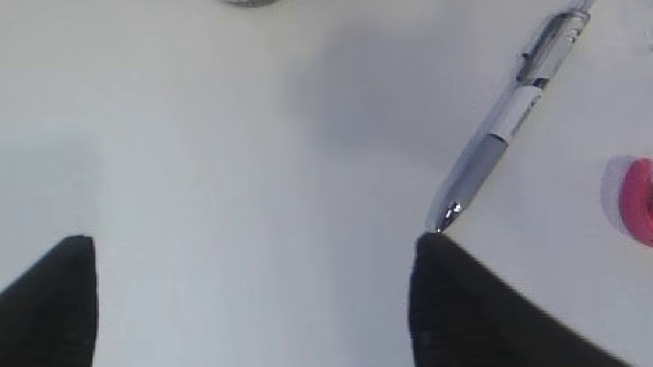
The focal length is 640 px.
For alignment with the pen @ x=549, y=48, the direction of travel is right.
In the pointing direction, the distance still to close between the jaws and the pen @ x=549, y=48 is 8.7 in.
